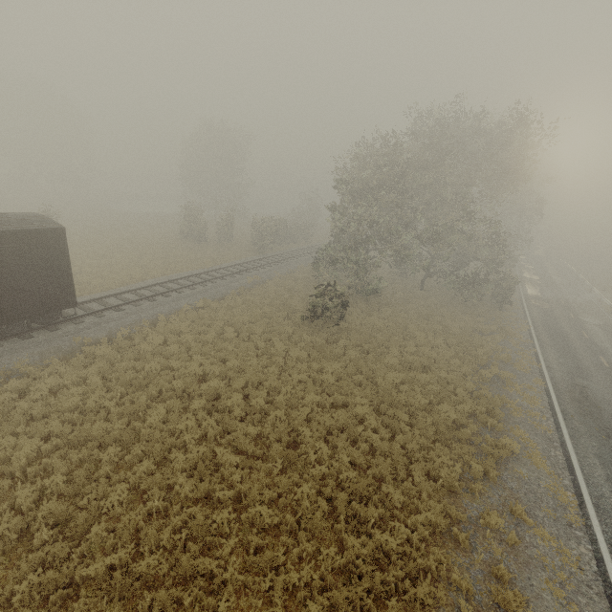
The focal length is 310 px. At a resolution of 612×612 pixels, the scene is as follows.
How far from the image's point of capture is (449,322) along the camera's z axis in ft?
74.7

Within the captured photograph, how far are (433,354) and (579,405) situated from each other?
22.2ft

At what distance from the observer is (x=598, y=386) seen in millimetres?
16484

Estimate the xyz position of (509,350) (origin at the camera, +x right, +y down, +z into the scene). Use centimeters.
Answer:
(1319, 289, 1986)

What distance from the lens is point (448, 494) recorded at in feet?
31.8

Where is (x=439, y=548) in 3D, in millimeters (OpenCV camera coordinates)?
(3542, 6437, 8125)

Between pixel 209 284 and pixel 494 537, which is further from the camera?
pixel 209 284

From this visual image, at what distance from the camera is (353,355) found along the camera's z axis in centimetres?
1647

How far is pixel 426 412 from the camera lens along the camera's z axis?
13.0 m

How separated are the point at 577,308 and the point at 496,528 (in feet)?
102

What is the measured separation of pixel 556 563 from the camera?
809 centimetres

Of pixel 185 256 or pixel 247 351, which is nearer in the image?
pixel 247 351

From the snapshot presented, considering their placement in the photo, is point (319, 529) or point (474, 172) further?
point (474, 172)

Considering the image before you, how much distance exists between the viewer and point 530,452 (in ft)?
38.4

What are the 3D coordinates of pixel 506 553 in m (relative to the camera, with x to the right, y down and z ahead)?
(5.34, 6.60, 8.16)

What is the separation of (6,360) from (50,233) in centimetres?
531

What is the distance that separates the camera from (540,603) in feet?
23.6

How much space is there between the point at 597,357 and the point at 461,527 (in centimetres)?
1878

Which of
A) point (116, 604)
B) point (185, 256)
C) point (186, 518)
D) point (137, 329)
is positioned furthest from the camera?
point (185, 256)

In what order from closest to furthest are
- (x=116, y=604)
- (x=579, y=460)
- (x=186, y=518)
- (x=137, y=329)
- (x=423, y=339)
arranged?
(x=116, y=604) → (x=186, y=518) → (x=579, y=460) → (x=137, y=329) → (x=423, y=339)

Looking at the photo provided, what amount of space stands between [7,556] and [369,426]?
10496 millimetres

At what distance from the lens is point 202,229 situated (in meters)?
34.2
